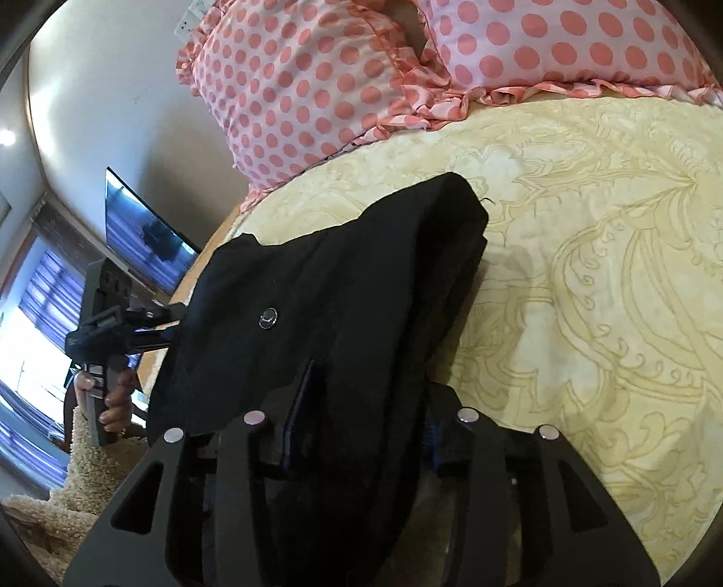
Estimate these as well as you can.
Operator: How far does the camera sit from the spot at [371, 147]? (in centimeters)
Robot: approx. 33.4 cm
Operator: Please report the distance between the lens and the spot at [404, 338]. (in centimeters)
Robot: approx. 9.7 cm
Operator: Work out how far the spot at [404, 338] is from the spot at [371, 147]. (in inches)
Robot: approx. 12.5 in
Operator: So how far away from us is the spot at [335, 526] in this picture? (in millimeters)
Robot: approx. 72 mm
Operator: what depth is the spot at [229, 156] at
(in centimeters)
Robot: approx. 67.0 cm
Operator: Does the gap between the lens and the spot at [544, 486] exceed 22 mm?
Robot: yes
